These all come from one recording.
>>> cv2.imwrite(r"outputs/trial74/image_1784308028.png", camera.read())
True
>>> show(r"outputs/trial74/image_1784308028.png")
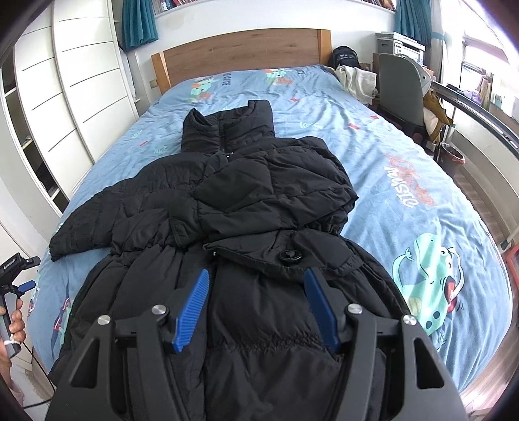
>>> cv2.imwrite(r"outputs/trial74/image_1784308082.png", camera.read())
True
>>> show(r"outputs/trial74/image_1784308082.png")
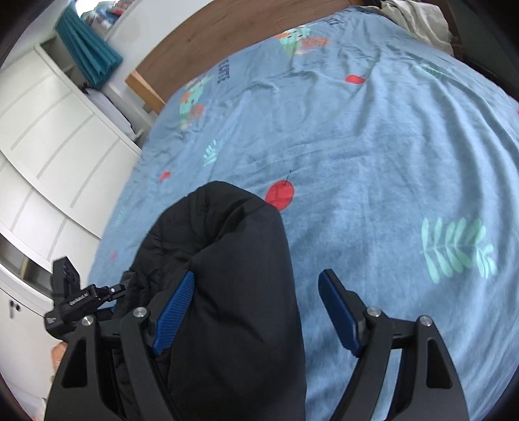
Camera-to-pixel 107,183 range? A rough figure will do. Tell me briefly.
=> 1.00 meters from the camera.
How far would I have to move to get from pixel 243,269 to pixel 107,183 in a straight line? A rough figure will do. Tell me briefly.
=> Around 1.32 meters, point to point.
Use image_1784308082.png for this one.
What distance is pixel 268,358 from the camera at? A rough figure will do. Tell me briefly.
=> About 0.10 meters.
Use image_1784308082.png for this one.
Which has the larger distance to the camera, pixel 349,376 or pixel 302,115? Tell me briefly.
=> Pixel 302,115, by depth.
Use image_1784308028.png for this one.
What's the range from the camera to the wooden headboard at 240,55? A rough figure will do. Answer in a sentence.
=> That's 1.25 meters.
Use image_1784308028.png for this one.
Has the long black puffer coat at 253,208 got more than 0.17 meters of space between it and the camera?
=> yes
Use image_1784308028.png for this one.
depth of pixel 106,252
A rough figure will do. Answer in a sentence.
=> Its depth is about 0.35 meters.
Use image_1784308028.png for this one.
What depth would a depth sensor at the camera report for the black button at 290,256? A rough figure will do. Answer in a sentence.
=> I'd estimate 0.23 meters.
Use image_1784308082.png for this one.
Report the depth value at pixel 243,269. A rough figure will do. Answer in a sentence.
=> It's about 0.12 meters away.
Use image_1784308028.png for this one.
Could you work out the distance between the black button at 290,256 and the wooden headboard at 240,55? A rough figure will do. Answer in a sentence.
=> I get 1.75 meters.
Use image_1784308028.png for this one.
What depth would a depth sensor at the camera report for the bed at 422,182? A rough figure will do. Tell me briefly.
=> Depth: 0.38 meters.
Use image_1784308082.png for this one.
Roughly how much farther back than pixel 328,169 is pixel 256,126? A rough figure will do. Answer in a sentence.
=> The gap is 0.16 meters.
